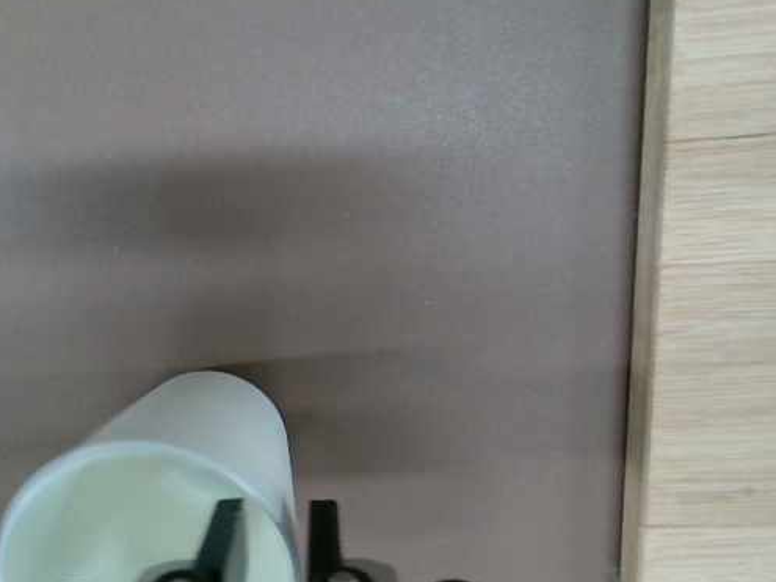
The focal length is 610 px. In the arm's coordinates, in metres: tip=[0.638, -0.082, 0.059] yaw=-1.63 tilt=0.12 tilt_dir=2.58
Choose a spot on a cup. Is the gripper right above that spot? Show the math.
Cup: pixel (121, 505)
Where the gripper would land: (275, 532)
Error right in the image ≈ -0.052 m
Error up in the image ≈ -0.007 m, after correcting for the viewing angle (in raw pixels, the point is above the landing spot)
Image right, in the arm's axes = (cos(yaw), sin(yaw)) = (cos(-1.63), sin(-1.63)) = (-0.059, -0.998)
Image up, in the arm's axes = (-sin(yaw), cos(yaw)) = (0.998, -0.059)
Move = error right × image right + error up × image up = -0.052 × (-0.059, -0.998) + (-0.007) × (0.998, -0.059) = (-0.004, 0.052) m
Goal = tip + move = (0.638, -0.082) + (-0.004, 0.052) = (0.634, -0.030) m
Length of the move = √((-0.004)² + 0.052²) = 0.052 m
Lined up (within 0.02 m)? 0.052 ≥ 0.02, so no
